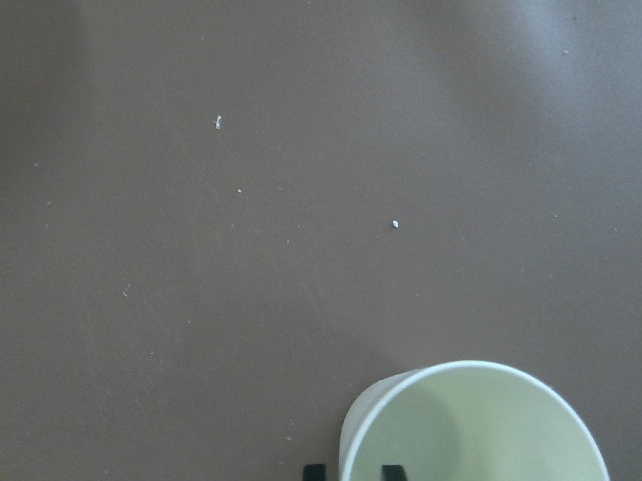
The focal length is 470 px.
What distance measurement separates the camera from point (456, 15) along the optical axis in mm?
256

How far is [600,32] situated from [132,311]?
0.289 m

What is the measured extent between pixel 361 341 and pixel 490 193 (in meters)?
0.099

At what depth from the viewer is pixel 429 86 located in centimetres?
24.5

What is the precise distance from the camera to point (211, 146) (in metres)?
0.228

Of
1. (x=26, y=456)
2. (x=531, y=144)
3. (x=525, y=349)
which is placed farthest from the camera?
(x=531, y=144)

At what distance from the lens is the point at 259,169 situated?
22.7 cm

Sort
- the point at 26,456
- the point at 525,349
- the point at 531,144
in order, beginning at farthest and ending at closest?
1. the point at 531,144
2. the point at 525,349
3. the point at 26,456

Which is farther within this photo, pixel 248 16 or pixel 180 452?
pixel 248 16

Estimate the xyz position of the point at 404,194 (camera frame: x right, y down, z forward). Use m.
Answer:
(0.041, -0.024, 0.231)

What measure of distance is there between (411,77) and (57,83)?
178 mm

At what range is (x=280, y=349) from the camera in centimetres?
21.0

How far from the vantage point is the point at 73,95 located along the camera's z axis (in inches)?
8.95

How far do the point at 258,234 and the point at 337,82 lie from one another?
0.296ft

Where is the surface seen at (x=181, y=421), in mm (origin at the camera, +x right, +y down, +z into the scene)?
(-60, 77, 200)

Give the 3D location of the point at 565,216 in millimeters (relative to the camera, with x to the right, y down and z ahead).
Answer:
(123, -13, 236)

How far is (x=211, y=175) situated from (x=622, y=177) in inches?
8.32

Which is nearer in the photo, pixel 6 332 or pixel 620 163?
pixel 6 332

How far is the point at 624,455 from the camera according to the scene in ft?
0.699

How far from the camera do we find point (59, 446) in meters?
0.194

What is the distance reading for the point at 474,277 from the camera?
0.225 m

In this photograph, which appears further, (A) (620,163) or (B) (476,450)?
(A) (620,163)

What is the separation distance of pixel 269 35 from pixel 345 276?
132mm
